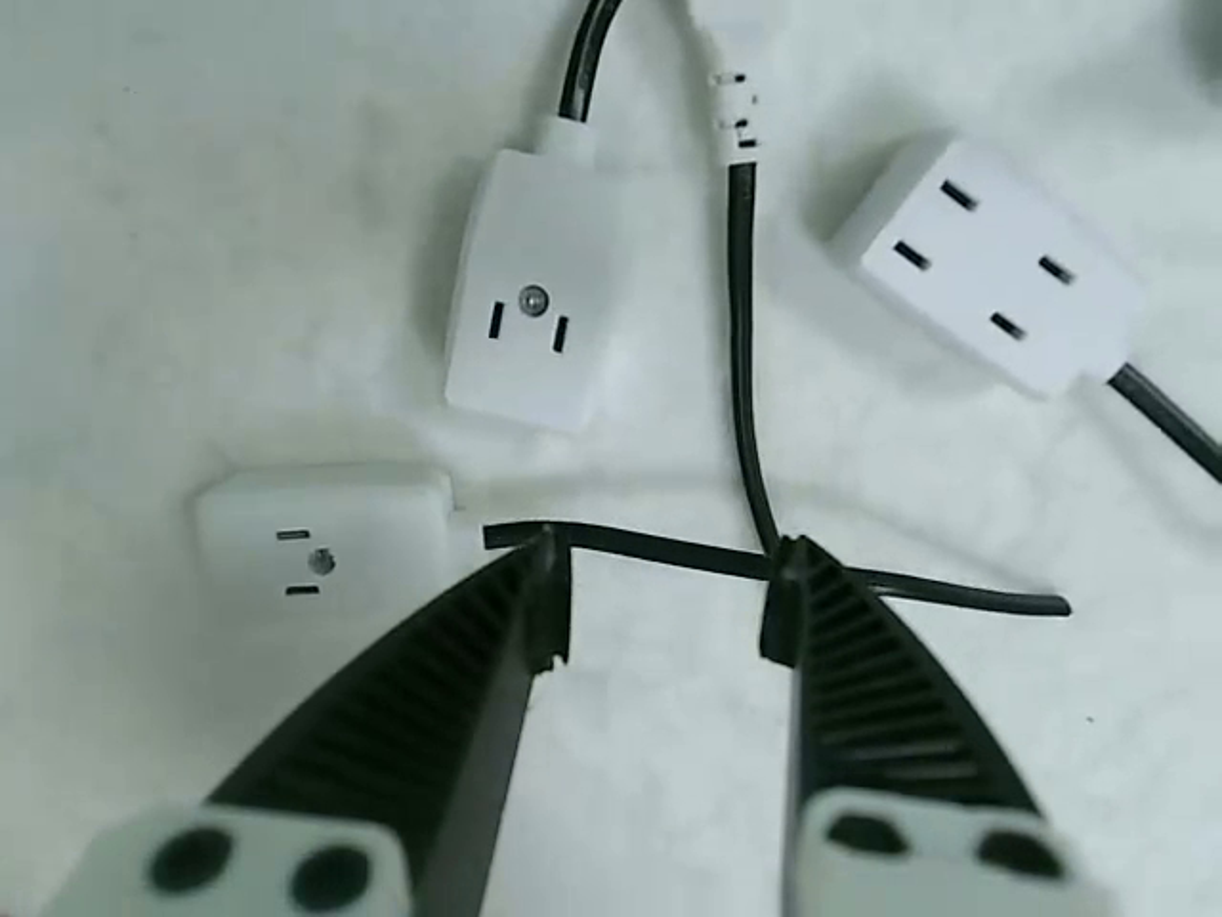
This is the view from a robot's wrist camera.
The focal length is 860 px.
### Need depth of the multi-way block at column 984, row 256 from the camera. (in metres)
~0.152 metres.

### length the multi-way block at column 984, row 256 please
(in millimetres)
~57 millimetres.

